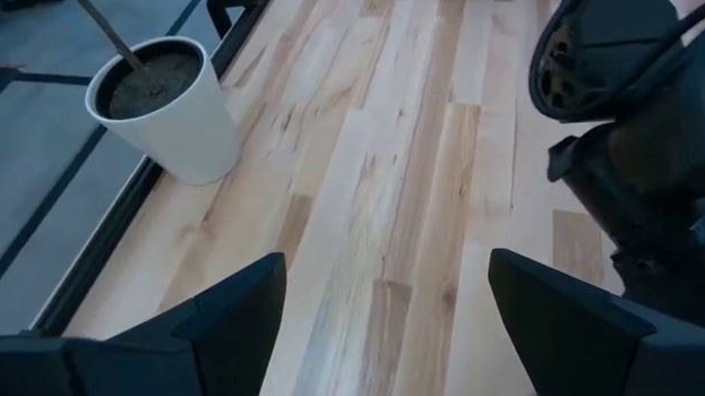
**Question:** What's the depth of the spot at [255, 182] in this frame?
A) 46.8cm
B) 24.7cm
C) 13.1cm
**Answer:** A)

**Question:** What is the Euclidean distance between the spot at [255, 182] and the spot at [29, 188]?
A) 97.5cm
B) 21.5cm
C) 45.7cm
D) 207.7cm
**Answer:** D)

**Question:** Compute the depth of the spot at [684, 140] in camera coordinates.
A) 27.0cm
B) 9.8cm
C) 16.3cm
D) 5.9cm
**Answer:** C)

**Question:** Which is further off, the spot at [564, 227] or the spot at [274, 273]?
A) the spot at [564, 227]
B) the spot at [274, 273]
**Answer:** A)

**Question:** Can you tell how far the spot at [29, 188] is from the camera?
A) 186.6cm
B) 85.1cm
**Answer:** A)

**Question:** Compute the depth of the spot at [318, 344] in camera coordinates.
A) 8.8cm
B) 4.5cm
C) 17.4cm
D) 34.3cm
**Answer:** D)

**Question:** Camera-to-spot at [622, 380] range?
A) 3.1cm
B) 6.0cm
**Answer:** B)

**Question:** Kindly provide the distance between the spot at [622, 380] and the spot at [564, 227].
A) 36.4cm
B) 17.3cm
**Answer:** A)

